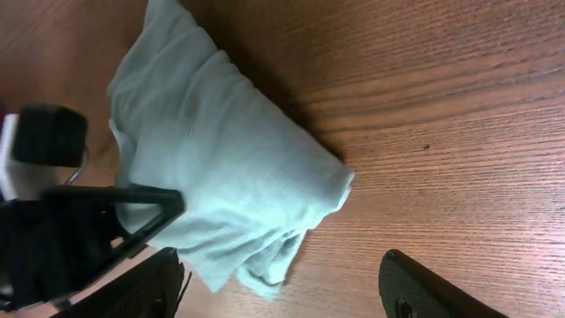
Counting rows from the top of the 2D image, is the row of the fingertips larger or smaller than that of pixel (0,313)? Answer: The row number is smaller for the fingertips.
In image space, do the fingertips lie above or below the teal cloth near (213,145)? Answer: In the image, the fingertips are below the teal cloth near (213,145).
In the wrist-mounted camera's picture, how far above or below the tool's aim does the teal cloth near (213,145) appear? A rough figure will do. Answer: Estimate: 4 millimeters up.
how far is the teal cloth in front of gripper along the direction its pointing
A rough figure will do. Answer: Looks like 95 millimeters.
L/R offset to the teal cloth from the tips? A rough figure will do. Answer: About 42 millimeters left, I think.
